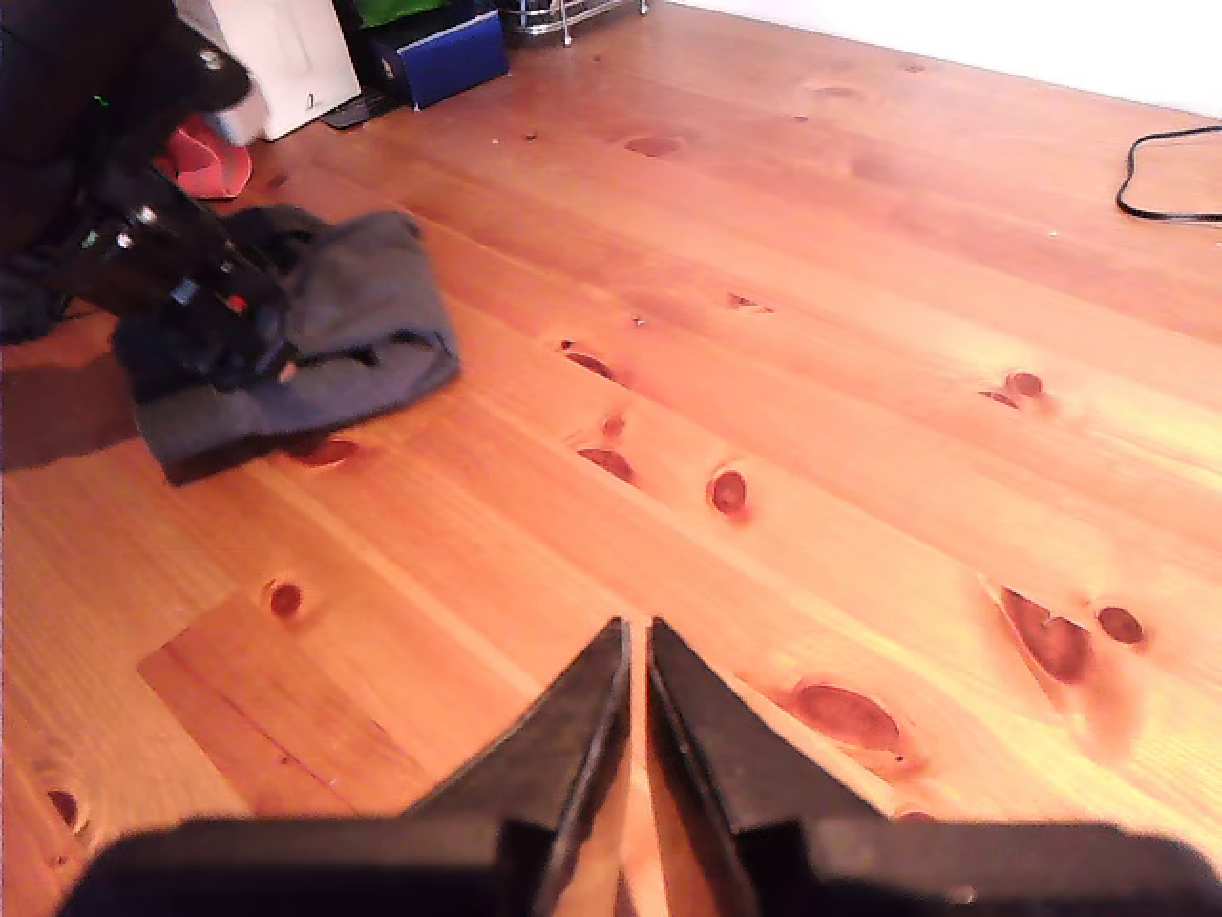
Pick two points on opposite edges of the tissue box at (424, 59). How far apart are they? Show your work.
Actual size ≈ 9.8 cm
Edges: (383, 73), (500, 34)
Size in the image = sqrt((500 - 383)^2 + (73 - 34)^2) = 123 px
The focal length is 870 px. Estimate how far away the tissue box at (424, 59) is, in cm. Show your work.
Depth = focal length * actual size / size in the image = 870 * 9.8 / 123 = 69.3 cm
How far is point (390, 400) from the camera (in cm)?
42.8
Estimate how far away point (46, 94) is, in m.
0.288
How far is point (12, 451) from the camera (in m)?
0.439
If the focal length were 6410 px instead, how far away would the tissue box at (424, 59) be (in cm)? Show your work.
Depth = focal length * actual size / size in the image = 6410 * 9.8 / 123 = 510.7 cm
